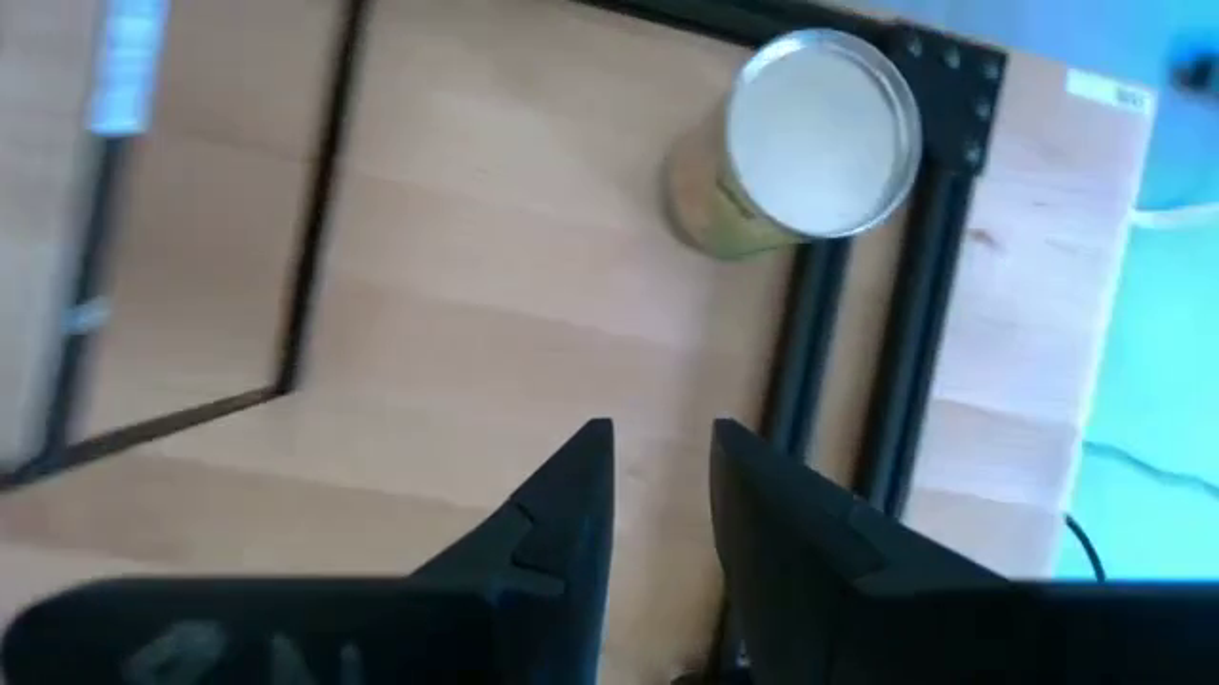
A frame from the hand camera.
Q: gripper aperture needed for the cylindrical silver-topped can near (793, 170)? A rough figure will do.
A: around 3 inches
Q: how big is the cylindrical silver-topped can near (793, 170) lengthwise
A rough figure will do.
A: around 4 inches
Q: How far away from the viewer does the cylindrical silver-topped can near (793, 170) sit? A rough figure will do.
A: around 8 inches
